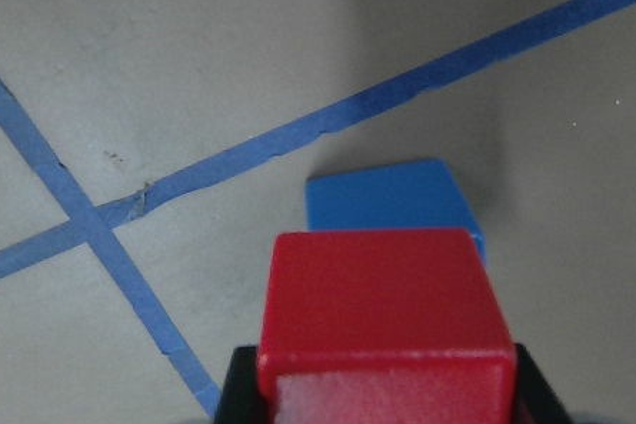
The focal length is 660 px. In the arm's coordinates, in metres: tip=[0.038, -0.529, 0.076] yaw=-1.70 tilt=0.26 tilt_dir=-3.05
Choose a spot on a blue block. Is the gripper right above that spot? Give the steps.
Blue block: at (406, 194)
Going straight down, the gripper lands at: (377, 380)
Error right in the picture ≈ 0.018 m
Error up in the picture ≈ 0.020 m
Picture right, in the arm's axes = (cos(yaw), sin(yaw)) = (cos(-1.70), sin(-1.70)) = (-0.129, -0.992)
Picture up, in the arm's axes = (-sin(yaw), cos(yaw)) = (0.992, -0.129)
Move = error right × picture right + error up × picture up = 0.018 × (-0.129, -0.992) + 0.020 × (0.992, -0.129) = (0.018, -0.020) m
New position = tip + move = (0.038, -0.529) + (0.018, -0.020) = (0.056, -0.549) m
Distance to move = √(0.018² + (-0.020)²) = 0.027 m
Lined up (within 0.02 m)? 0.027 ≥ 0.02, so no
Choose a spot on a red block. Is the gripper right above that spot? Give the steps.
Red block: at (388, 361)
Going straight down, the gripper lands at: (377, 380)
Error right in the picture ≈ -0.001 m
Error up in the picture ≈ 0.021 m
Picture right, in the arm's axes = (cos(yaw), sin(yaw)) = (cos(-1.70), sin(-1.70)) = (-0.129, -0.992)
Picture up, in the arm's axes = (-sin(yaw), cos(yaw)) = (0.992, -0.129)
Move = error right × picture right + error up × picture up = -0.001 × (-0.129, -0.992) + 0.021 × (0.992, -0.129) = (0.021, -0.002) m
New position = tip + move = (0.038, -0.529) + (0.021, -0.002) = (0.059, -0.531) m
Distance to move = √(0.021² + (-0.002)²) = 0.021 m
Lined up (within 0.02 m)? 0.021 ≥ 0.02, so no
